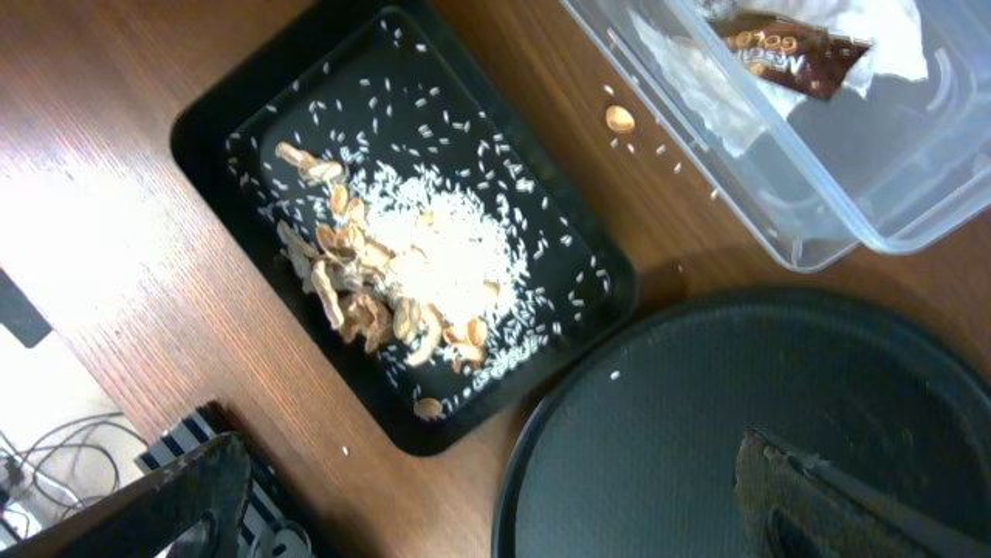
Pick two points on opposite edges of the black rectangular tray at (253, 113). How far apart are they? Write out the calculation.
Physical size ≈ 28.4 cm
Edge pixels: (271, 42), (537, 385)
Size in the image = √((537 − 271)² + (385 − 42)²) = 434 px
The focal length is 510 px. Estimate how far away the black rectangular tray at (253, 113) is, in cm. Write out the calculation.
Depth = focal length × physical size / size in the image = 510 × 28.4 / 434 = 33.4 cm
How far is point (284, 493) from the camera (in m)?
0.364
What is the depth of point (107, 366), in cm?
36.5
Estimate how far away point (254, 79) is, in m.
0.329
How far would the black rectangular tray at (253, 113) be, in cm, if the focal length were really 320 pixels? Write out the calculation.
Depth = focal length × physical size / size in the image = 320 × 28.4 / 434 = 20.9 cm
